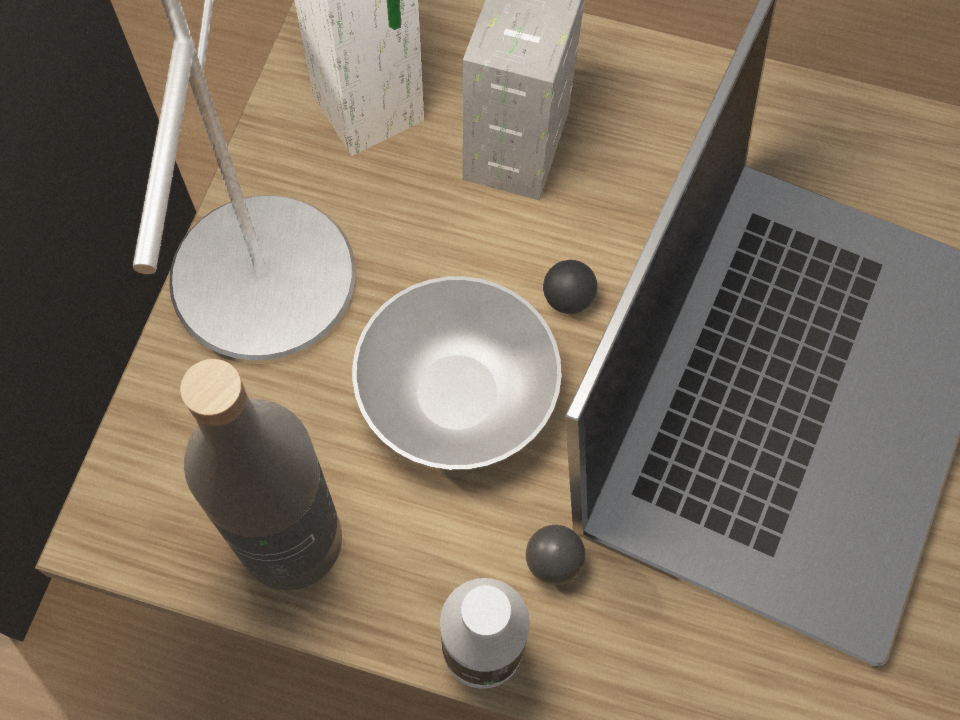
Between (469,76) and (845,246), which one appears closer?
(469,76)

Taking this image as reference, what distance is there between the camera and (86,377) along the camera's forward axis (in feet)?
4.902

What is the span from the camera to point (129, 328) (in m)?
1.584

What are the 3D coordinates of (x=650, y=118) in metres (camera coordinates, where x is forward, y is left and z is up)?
(1.021, -0.146, 0.207)

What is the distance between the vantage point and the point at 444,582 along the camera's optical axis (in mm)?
862

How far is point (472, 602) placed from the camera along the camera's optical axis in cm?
72.4

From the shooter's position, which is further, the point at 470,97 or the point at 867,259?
the point at 867,259

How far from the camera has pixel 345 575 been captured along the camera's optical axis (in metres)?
0.863

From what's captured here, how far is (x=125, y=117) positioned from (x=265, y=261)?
21.91 inches

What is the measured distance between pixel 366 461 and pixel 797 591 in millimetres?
328

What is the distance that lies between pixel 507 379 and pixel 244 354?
203mm

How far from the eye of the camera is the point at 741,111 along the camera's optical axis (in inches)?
33.35

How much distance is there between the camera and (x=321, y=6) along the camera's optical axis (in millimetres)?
845

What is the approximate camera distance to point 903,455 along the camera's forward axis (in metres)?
0.892

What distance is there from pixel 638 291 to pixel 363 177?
0.360 m

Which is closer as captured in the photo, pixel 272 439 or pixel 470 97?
pixel 272 439

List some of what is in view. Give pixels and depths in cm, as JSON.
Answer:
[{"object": "box", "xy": [518, 91], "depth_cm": 86.0}, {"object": "bottle", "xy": [259, 480], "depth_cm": 66.7}]

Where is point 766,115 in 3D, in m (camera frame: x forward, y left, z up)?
(1.024, -0.247, 0.210)
